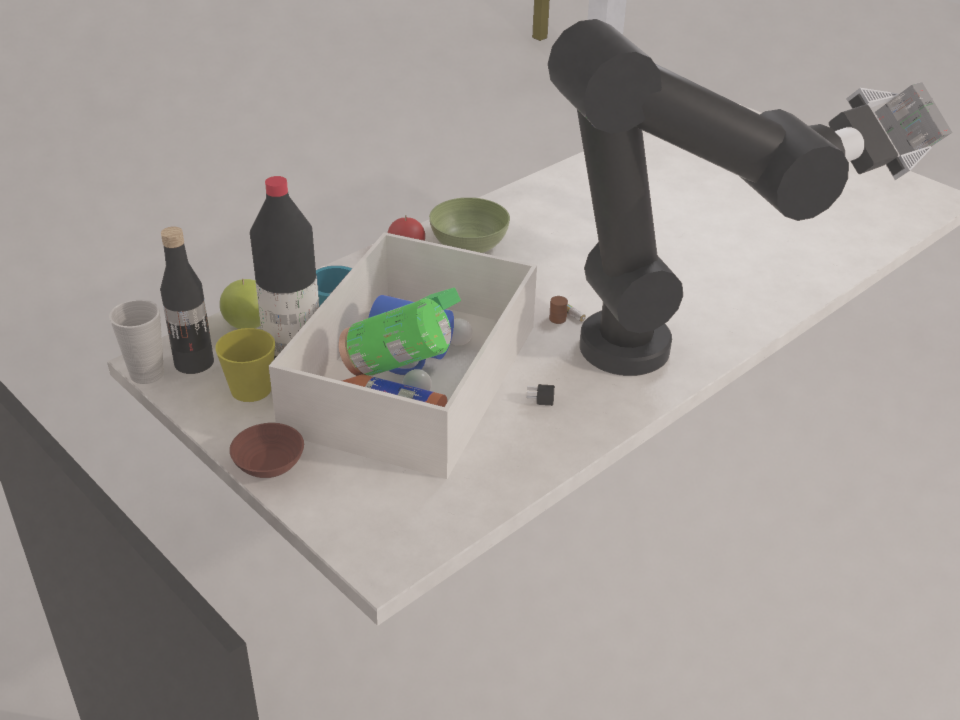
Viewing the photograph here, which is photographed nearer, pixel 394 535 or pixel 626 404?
pixel 394 535

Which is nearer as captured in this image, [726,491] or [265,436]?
[265,436]

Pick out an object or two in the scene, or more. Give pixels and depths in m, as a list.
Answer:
- bowl [267,449]: 1.526 m
- cup [139,339]: 1.584 m

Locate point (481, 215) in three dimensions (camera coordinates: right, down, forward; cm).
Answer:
(0.3, -26.3, 200.3)

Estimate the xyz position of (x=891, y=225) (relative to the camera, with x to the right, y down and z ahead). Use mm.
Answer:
(773, -253, 2064)

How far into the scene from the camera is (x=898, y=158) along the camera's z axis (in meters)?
1.593

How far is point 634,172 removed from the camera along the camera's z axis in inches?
58.61

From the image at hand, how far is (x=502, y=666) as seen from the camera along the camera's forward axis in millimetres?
2195

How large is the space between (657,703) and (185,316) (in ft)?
3.906

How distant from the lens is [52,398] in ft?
9.280

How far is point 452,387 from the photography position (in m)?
1.646

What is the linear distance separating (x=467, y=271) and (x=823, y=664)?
113.7 cm

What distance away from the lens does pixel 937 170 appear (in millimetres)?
3941

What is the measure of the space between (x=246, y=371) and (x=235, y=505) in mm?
1047

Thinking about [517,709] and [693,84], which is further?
[517,709]

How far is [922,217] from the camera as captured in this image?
2090mm

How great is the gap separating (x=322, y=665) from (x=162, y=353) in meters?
0.841

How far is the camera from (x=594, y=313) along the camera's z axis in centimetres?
175.2
